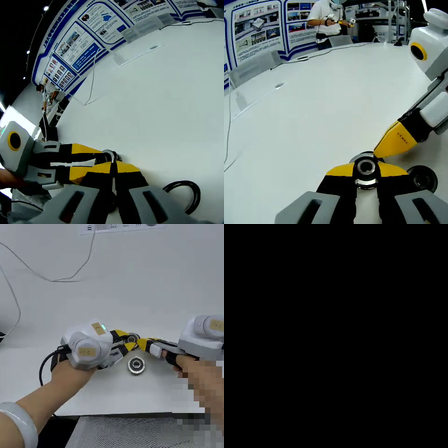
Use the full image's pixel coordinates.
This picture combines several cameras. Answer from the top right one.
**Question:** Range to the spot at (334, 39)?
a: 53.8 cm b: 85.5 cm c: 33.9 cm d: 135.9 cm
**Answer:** d

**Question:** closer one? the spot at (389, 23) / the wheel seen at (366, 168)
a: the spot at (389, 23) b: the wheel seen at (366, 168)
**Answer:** b

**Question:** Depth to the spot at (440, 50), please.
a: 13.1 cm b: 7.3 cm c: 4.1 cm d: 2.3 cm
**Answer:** b

